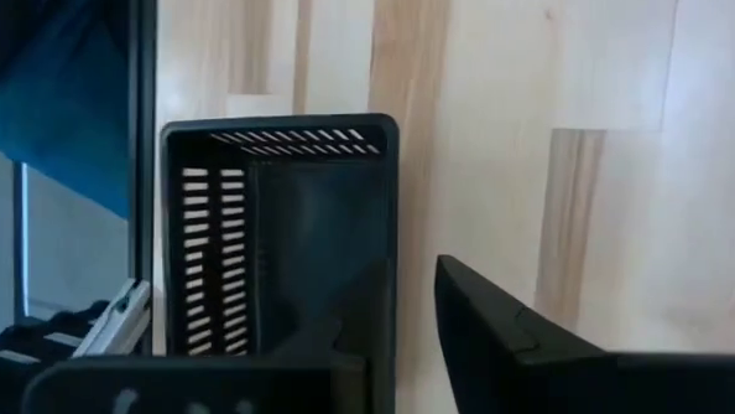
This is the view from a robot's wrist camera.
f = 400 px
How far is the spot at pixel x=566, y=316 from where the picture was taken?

187 mm

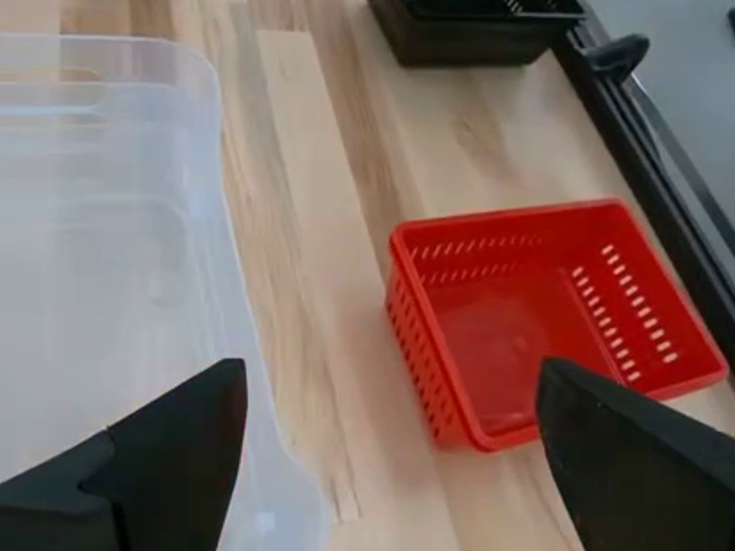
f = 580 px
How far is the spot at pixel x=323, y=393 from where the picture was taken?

297 mm

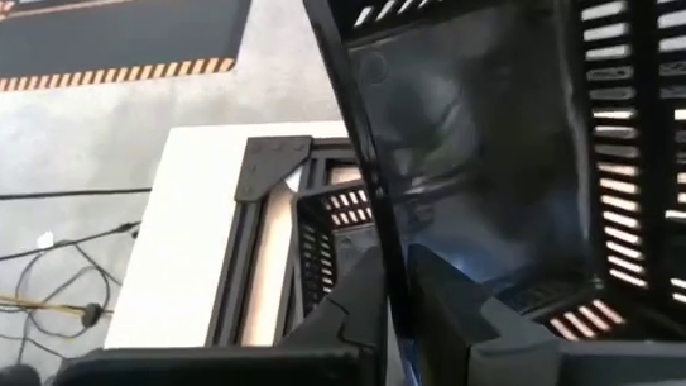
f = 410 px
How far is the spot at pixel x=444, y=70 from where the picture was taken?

134 mm

